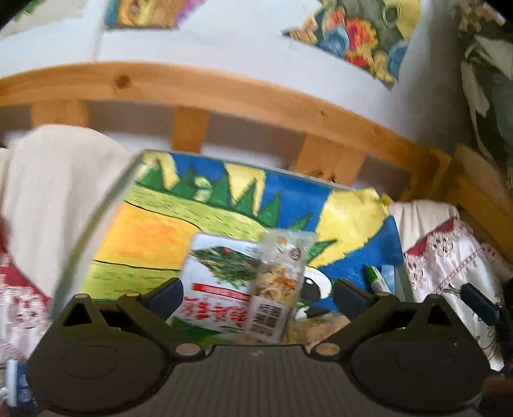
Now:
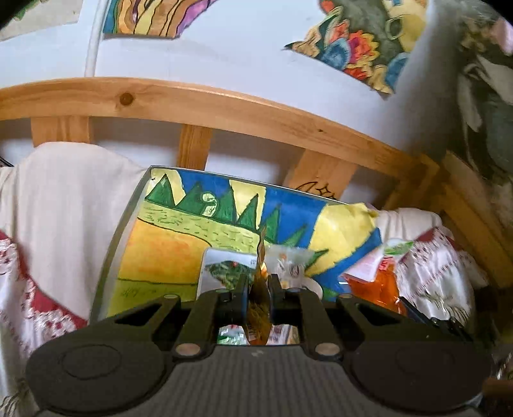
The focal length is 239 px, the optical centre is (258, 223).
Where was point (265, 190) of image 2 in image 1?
[265, 176]
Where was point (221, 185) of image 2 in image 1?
[216, 169]
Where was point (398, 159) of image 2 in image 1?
[408, 149]
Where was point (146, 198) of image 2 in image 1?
[135, 182]
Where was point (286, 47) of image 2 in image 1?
[283, 34]
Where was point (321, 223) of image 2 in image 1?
[328, 212]
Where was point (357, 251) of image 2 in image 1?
[369, 243]
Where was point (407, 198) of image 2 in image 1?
[421, 191]
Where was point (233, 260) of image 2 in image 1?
[226, 247]
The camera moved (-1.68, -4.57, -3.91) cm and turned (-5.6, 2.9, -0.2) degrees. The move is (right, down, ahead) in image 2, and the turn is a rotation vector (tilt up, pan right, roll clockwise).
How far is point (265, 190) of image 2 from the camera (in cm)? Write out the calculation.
In image 1: (265, 176)
Lens distortion: small
Corrected for the turn = (265, 176) rotated by (5.6, -2.9, 0.2) degrees = (253, 151)
Disparity in y = 151 - 190 = -39 px
Pixels from centre = 151 - 223 = -72 px
Depth = (focal length * move down - pixels from centre * move ahead) / disparity = (239 * (-4.57) - (-72) * (-3.91)) / (-39) = (-1092.23 - 281.52) / (-39) = -1373.75 / (-39) = 35.2 cm
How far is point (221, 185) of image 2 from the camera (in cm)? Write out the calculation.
In image 1: (216, 169)
Lens distortion: small
Corrected for the turn = (216, 169) rotated by (5.6, -2.9, 0.2) degrees = (202, 143)
Disparity in y = 143 - 185 = -42 px
Pixels from centre = 143 - 223 = -80 px
Depth = (focal length * move down - pixels from centre * move ahead) / disparity = (239 * (-4.57) - (-80) * (-3.91)) / (-42) = (-1092.23 - 312.8) / (-42) = -1405.03 / (-42) = 33.5 cm
